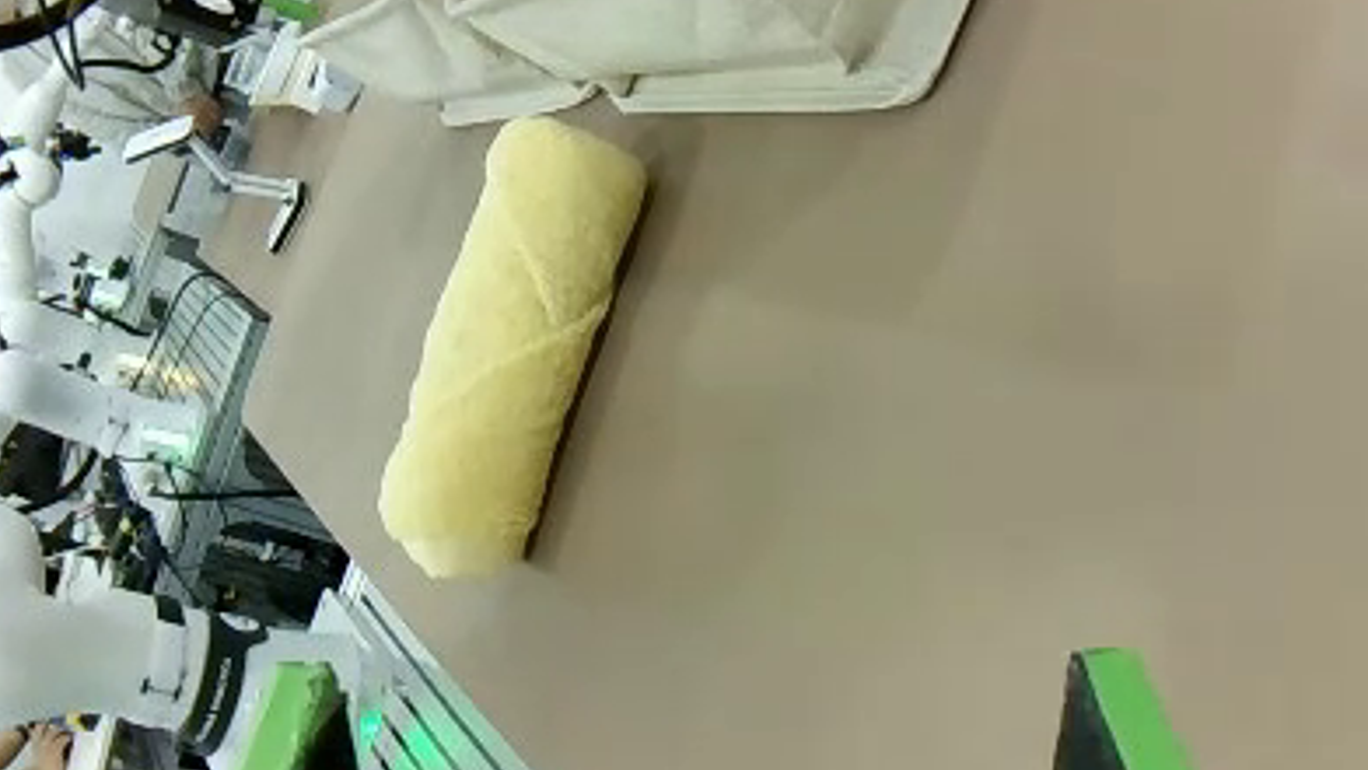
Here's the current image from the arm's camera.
> 0.048 m of clearance, enough for the yellow towel? (yes/no)
no
> So how far away from us is the yellow towel in this picture, in m?
0.590
